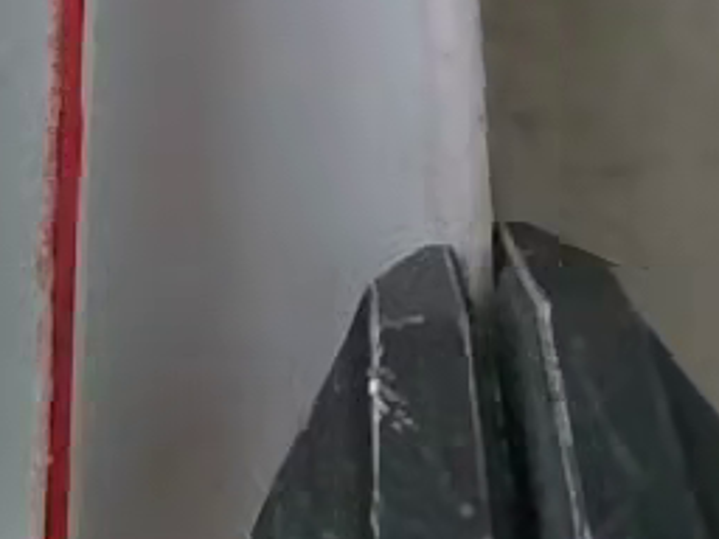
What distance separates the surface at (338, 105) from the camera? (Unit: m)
0.120 m
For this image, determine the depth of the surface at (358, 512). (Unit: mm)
66 mm
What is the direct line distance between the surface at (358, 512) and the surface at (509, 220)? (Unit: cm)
5.0 cm
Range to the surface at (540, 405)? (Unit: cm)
7.7 cm
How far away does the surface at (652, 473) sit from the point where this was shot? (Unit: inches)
2.7 in
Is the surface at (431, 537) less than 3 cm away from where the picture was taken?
no
